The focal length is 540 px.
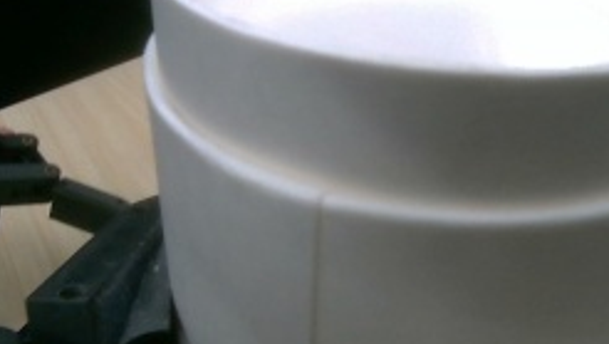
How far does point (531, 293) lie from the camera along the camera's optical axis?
0.148 feet

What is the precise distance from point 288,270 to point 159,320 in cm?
3.0

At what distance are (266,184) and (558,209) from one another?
2.4 centimetres

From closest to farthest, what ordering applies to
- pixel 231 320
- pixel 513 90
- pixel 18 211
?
pixel 513 90 → pixel 231 320 → pixel 18 211

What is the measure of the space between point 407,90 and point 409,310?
0.02 m

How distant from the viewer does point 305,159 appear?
0.04 metres

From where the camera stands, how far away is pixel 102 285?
2.70 inches

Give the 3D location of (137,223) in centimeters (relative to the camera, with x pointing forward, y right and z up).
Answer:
(8.4, -2.5, -0.8)

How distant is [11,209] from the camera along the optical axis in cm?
34.6

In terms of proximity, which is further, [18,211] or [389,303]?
[18,211]

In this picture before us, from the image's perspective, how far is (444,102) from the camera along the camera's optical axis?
0.04 metres

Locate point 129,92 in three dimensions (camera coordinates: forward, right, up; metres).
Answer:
(0.439, -0.137, 0.063)

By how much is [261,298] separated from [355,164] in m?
0.02

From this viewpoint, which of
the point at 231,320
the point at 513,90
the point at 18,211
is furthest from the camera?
the point at 18,211

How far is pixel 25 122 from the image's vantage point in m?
0.42

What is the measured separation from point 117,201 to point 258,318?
0.790ft

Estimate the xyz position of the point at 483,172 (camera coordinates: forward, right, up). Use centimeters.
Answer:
(4.1, 1.4, 0.0)

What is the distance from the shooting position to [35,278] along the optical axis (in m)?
0.30

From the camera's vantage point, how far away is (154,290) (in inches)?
2.97

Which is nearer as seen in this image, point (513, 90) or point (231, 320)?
point (513, 90)

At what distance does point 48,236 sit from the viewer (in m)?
0.32

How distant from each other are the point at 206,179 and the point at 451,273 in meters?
0.02
